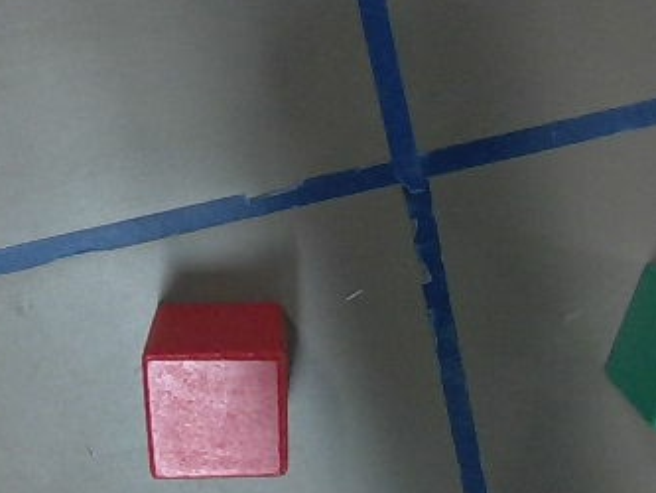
how about point (x=50, y=300), is it farther than 200 millimetres from the camera
[A] No
[B] Yes

[B]

depth of point (x=513, y=93)
[A] 100 millimetres
[B] 338 millimetres
[C] 54 millimetres
[D] 184 millimetres

[B]

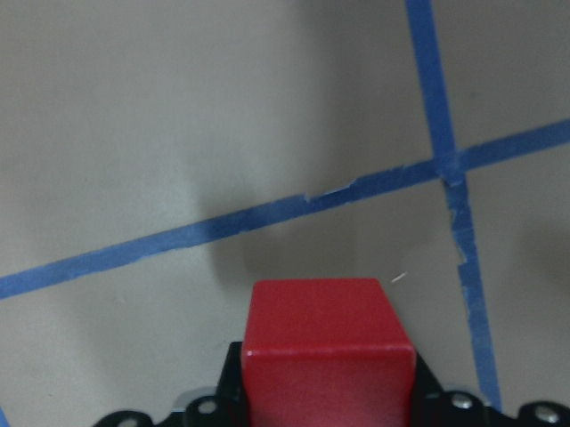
how about point (x=528, y=47), is it farther than 370 millimetres from the camera
[A] Yes
[B] No

[B]

depth of point (x=154, y=338)
[A] 103 millimetres
[B] 362 millimetres
[C] 193 millimetres

[C]

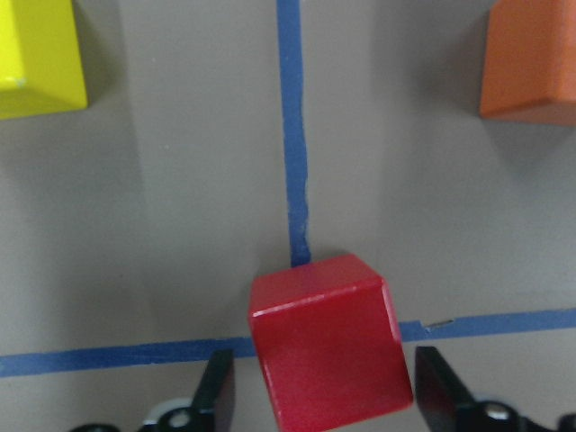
how about point (x=130, y=390), is it farther than 390 millimetres from the camera
[A] No
[B] Yes

[A]

depth of point (x=42, y=397)
[A] 408 millimetres
[B] 188 millimetres

[B]

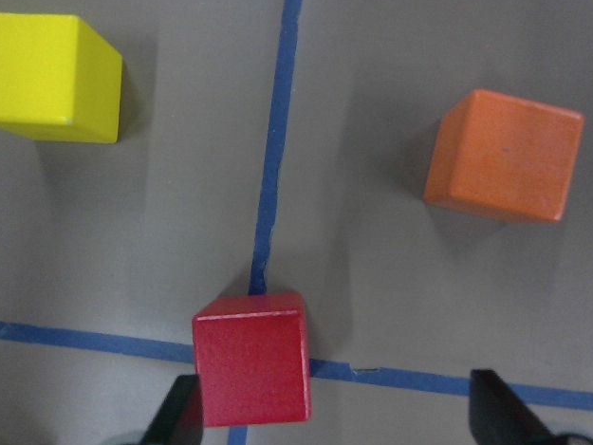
how about point (x=182, y=17), is it farther than 150 millimetres from the camera
[A] No
[B] Yes

[B]

depth of point (x=570, y=73)
[A] 488 millimetres
[B] 236 millimetres
[C] 55 millimetres
[D] 114 millimetres

[B]

